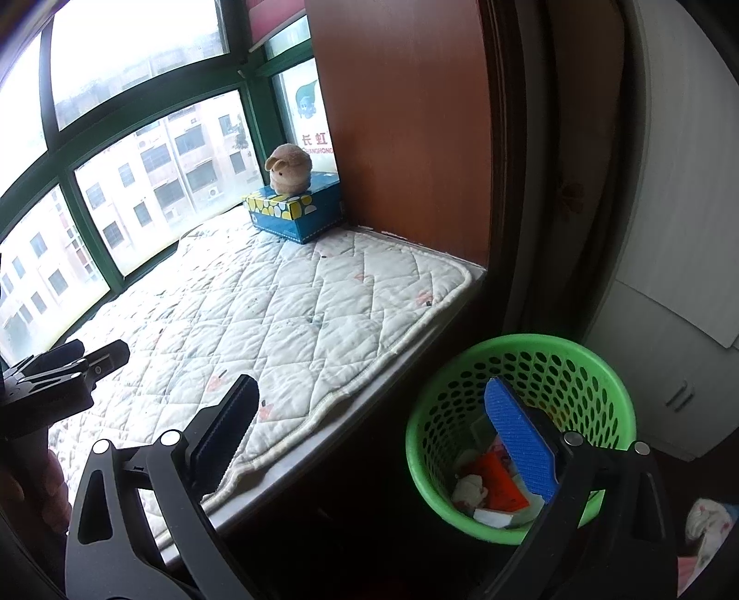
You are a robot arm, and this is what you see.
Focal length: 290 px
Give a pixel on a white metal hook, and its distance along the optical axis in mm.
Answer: The camera can't see the white metal hook from here.
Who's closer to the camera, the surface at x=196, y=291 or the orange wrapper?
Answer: the orange wrapper
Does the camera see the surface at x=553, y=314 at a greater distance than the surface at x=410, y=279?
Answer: Yes
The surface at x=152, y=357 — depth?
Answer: That's 360 mm.
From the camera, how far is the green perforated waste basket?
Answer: Roughly 360 mm from the viewpoint.
